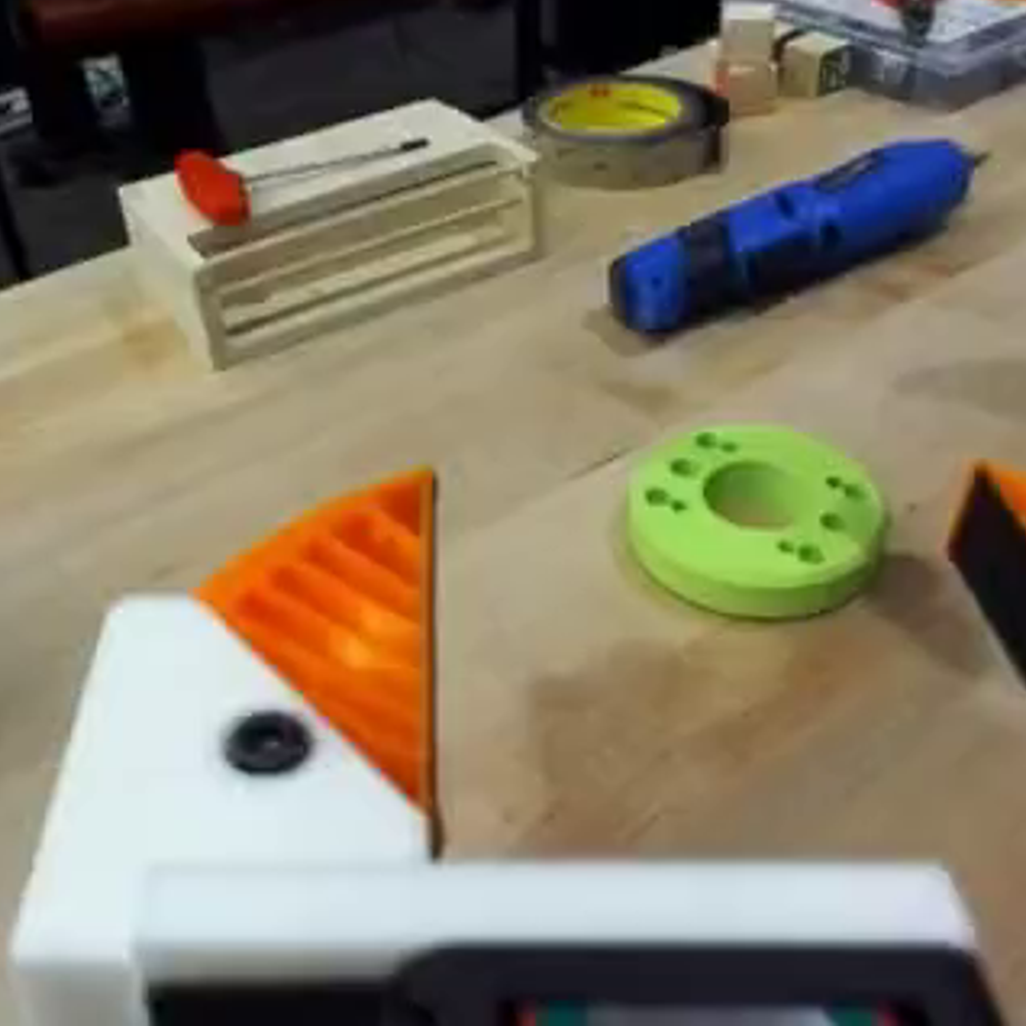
### In terms of distance to the camera, which is greater: the lime-green disc located at (759, 521) or the screwdriver located at (214, 185)?
a. the lime-green disc
b. the screwdriver
b

### Give me the width of the lime-green disc located at (759, 521), please.
a. 0.040 m
b. 0.183 m
c. 0.085 m
d. 0.391 m
c

